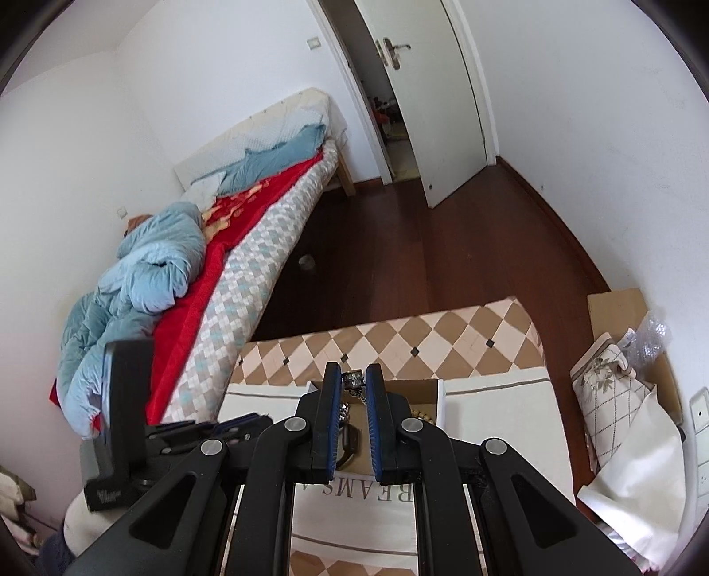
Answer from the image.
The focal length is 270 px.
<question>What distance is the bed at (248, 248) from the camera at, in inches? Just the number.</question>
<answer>34.2</answer>
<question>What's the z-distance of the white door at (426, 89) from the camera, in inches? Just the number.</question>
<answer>45.4</answer>
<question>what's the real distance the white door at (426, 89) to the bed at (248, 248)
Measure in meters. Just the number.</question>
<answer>1.299</answer>
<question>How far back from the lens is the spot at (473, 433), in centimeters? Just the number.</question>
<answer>29.9</answer>
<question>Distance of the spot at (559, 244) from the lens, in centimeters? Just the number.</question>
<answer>101.2</answer>
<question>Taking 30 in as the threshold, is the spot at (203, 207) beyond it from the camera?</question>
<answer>Yes</answer>
